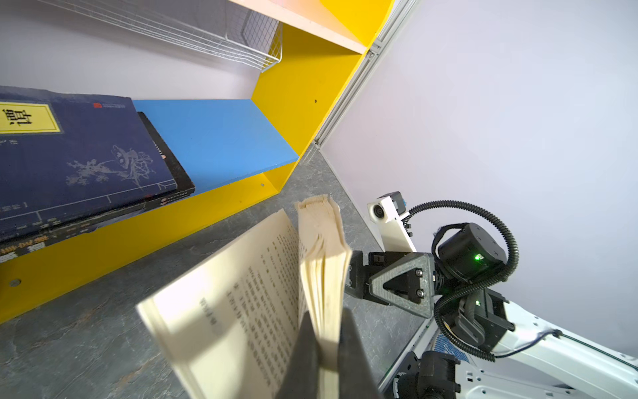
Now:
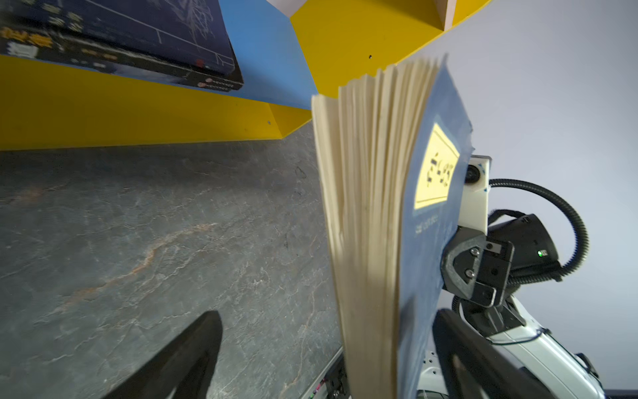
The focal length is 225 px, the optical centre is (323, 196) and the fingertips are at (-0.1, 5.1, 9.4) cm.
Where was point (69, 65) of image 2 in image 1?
[68, 238]
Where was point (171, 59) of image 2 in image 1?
[127, 204]
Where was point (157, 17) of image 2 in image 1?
[106, 187]
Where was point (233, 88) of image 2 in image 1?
[190, 193]
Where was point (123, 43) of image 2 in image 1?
[89, 214]
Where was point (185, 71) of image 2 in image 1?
[141, 205]
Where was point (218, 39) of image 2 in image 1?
[159, 172]
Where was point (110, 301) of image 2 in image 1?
[146, 380]
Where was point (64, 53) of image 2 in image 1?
[58, 237]
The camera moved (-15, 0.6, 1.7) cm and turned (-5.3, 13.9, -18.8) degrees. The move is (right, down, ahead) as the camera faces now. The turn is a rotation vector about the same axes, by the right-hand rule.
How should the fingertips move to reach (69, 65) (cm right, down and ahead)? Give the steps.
Match in image 1: (68, 238)
Lens distortion: small
Without the rotation = (68, 238) rotated by (5.3, -13.9, 18.8) degrees = (-107, 98)
Parallax in x = -107 - 69 = -176 px
Pixels from centre = -107 - 323 = -430 px
Depth = (focal length * move right - pixels from centre * move ahead) / parallax = (225 * (-15) - (-430) * 1.7) / (-176) = (-3375 - (-731)) / (-176) = -2644 / (-176) = 15.0 cm
Right of the camera ≈ -17.1 cm
Down from the camera ≈ -8.2 cm
From the fingertips = (right, down, depth) - fingertips = (-17.1, -8.2, 15.0) - (-0.1, 5.1, 9.4) = (-17.0, -13.3, 5.6) cm
Between the fingers? no
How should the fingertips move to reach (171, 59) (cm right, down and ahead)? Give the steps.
Match in image 1: (127, 204)
Lens distortion: small
Without the rotation = (127, 204) rotated by (5.3, -13.9, 18.8) degrees = (14, 87)
Parallax in x = 14 - 171 = -157 px
Pixels from centre = 14 - 323 = -309 px
Depth = (focal length * move right - pixels from centre * move ahead) / parallax = (225 * (-15) - (-309) * 1.7) / (-157) = (-3375 - (-525.3)) / (-157) = -2849.7 / (-157) = 18.2 cm
Right of the camera ≈ -12.3 cm
Down from the camera ≈ -10.4 cm
From the fingertips = (right, down, depth) - fingertips = (-12.3, -10.4, 18.2) - (-0.1, 5.1, 9.4) = (-12.2, -15.5, 8.8) cm
Between the fingers? no
